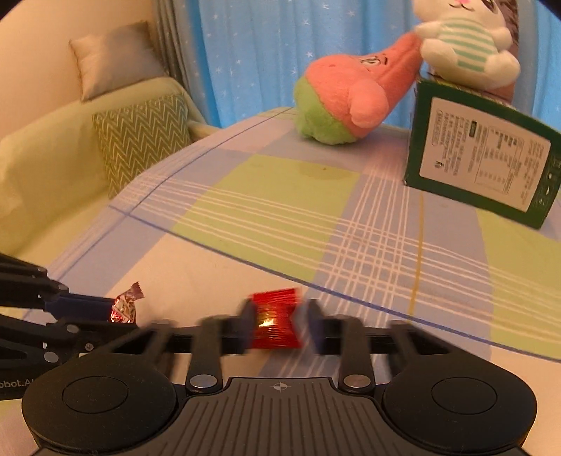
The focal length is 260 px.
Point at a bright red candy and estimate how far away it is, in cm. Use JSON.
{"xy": [277, 323], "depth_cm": 13.8}
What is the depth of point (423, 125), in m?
0.230
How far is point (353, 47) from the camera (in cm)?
52.6
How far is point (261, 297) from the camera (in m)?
0.151
